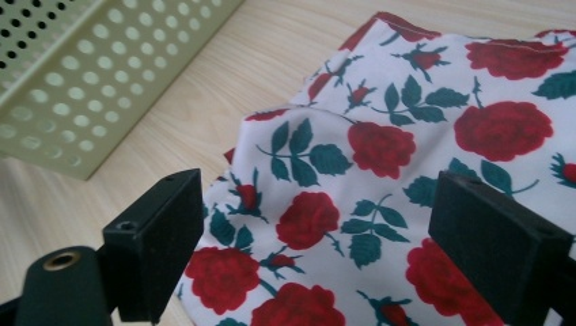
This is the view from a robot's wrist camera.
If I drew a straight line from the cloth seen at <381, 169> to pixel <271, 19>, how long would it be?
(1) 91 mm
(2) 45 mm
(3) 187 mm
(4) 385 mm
3
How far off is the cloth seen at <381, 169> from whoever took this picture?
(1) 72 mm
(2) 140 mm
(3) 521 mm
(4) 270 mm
2
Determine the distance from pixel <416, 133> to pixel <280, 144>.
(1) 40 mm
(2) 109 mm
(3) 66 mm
3
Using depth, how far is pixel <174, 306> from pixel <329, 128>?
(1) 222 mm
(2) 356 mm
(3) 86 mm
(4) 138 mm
4
